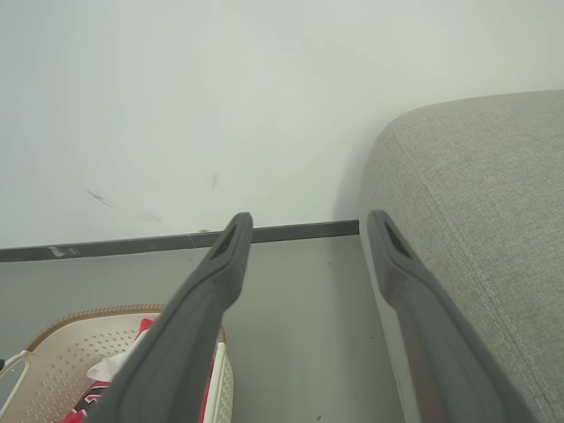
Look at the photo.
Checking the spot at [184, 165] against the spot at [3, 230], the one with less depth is the spot at [184, 165].
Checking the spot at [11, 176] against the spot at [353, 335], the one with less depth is the spot at [353, 335].
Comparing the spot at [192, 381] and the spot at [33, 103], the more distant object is the spot at [33, 103].
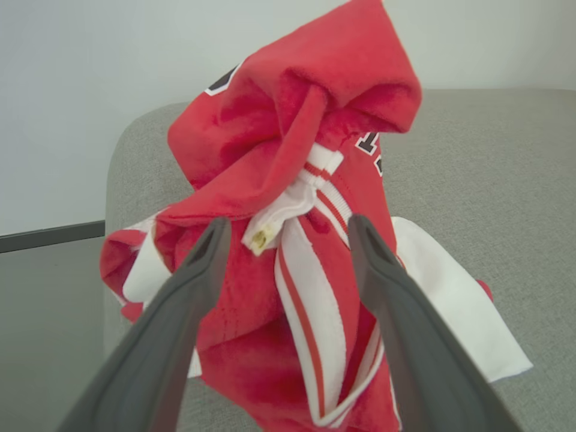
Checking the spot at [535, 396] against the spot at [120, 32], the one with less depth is the spot at [535, 396].
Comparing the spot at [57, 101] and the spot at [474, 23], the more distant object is the spot at [474, 23].
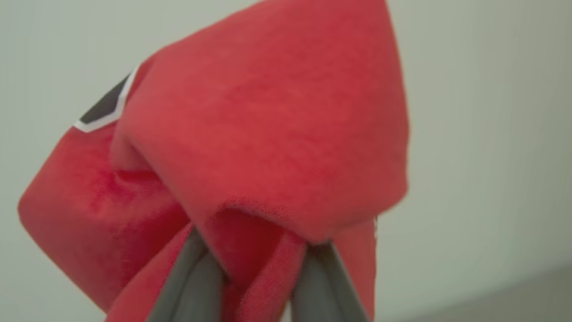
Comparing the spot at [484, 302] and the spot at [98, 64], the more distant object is the spot at [484, 302].
